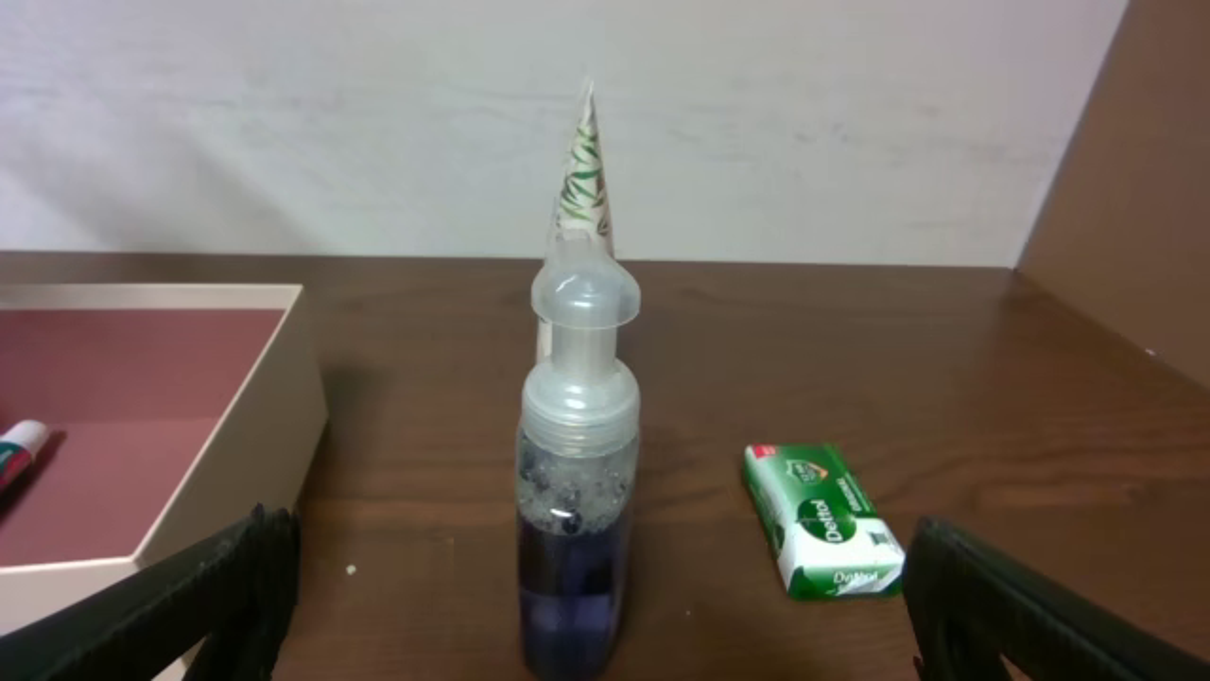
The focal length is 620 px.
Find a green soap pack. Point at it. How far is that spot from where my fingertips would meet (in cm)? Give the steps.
Where the fingertips would meet: pixel (598, 563), depth ≈ 9.5 cm
Green soap pack: pixel (834, 545), depth ≈ 28.3 cm
Ahead = object depth − fingertip depth = 28.3 − 9.5 = 18.8 cm
Right of the fingertips ≈ 10.9 cm
Down from the fingertips ≈ 6.1 cm
Straight-line distance = √(ahead² + right² + down²) = √(18.8² + 10.9² + 6.1²) = 22.6 cm
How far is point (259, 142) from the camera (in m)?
0.53
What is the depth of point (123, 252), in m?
0.57
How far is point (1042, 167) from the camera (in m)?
0.62
